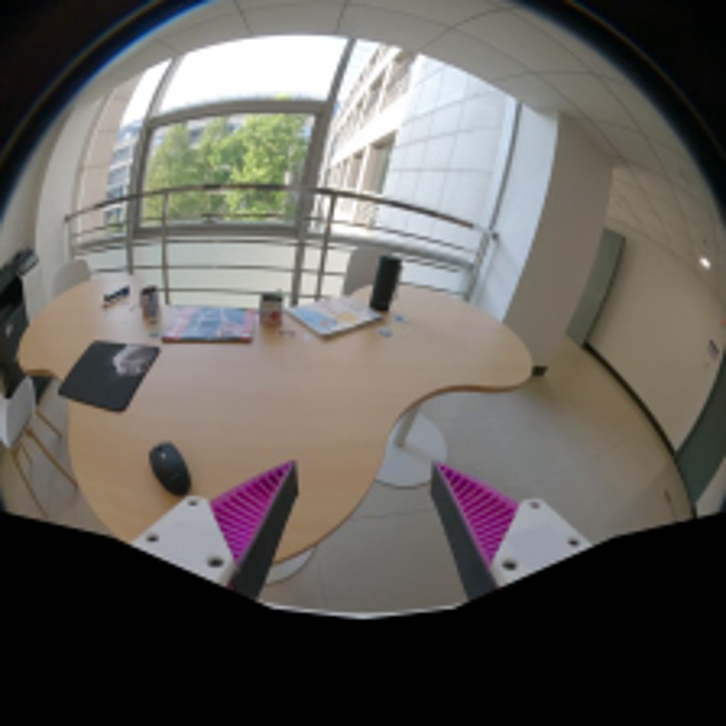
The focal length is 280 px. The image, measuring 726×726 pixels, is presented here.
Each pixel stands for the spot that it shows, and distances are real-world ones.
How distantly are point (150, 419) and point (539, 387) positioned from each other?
286.6 cm

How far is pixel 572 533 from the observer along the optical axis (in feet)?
0.214

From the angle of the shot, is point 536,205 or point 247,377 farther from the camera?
point 536,205

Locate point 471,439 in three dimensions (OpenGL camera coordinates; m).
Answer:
(0.682, -0.486, -1.657)

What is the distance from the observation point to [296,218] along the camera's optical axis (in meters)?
1.859

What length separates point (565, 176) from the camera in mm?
1361

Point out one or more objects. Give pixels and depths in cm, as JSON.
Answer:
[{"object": "desk", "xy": [309, 390], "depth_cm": 62.4}, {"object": "book", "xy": [212, 325], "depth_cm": 74.4}, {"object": "laptop", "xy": [335, 316], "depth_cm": 92.7}, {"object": "mouse", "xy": [170, 468], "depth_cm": 34.2}]

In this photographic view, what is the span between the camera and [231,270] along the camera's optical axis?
196.0cm

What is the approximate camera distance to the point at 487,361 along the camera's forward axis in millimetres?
915

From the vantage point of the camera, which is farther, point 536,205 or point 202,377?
point 536,205

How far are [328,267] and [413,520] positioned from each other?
1.806m

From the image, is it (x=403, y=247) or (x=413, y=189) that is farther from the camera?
(x=413, y=189)

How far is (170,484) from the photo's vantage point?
0.331 meters

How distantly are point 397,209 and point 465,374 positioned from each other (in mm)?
1707

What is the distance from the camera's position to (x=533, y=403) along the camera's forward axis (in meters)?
2.114

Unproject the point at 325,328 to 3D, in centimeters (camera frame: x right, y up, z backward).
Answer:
(-11.3, 9.9, -84.1)

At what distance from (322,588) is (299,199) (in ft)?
7.450

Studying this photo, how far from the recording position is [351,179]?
6.742 feet
